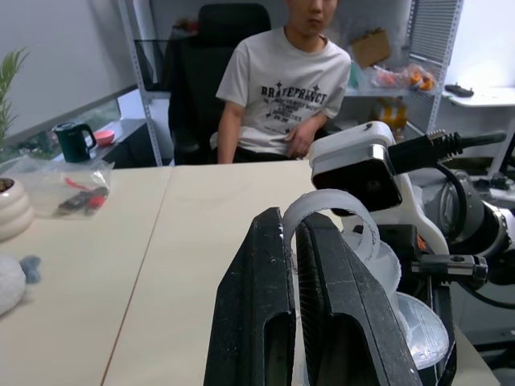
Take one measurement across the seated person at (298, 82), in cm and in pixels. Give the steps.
Actual size: about 45.7 cm
Opposite edges: (220, 82), (347, 82)
Size in the image = 347 - 220 = 127 px
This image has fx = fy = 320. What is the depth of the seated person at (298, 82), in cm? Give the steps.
Depth = focal length * actual size / size in the image = 320 * 45.7 / 127 = 115.1 cm
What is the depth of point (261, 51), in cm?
105.3
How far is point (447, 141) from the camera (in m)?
0.161
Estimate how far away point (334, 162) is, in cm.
17.2
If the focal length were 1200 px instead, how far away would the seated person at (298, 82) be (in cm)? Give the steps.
Depth = focal length * actual size / size in the image = 1200 * 45.7 / 127 = 431.8 cm
